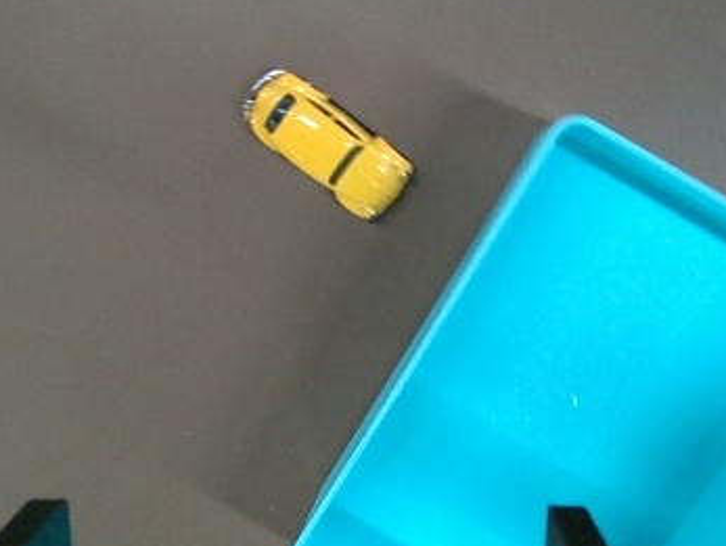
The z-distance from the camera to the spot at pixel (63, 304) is 0.554 m.
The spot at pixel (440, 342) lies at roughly 0.534 m from the camera.
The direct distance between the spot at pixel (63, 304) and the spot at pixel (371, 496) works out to 0.248 m.
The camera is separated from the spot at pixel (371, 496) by 0.565 m.
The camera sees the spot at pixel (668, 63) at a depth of 0.482 m.
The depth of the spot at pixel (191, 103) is 0.515 m.
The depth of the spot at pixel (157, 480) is 0.578 m.
